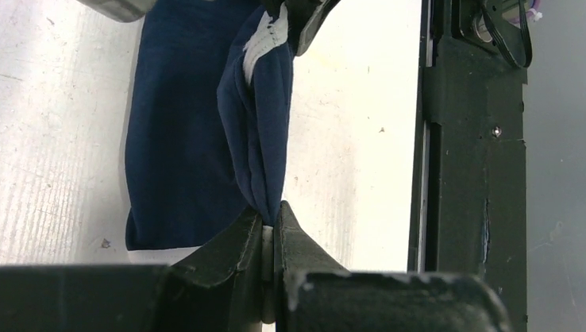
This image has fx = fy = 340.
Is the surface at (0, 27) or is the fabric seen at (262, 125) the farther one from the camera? The farther one is the surface at (0, 27).
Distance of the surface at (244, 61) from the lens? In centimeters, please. It's 13.5 cm away.
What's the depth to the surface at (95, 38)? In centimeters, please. The camera is 18.5 cm from the surface at (95, 38).
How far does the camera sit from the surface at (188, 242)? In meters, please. Its depth is about 0.188 m.
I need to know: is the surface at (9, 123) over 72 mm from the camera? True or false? True
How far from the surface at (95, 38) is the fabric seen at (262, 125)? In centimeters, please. Roughly 12.4 cm in a straight line.
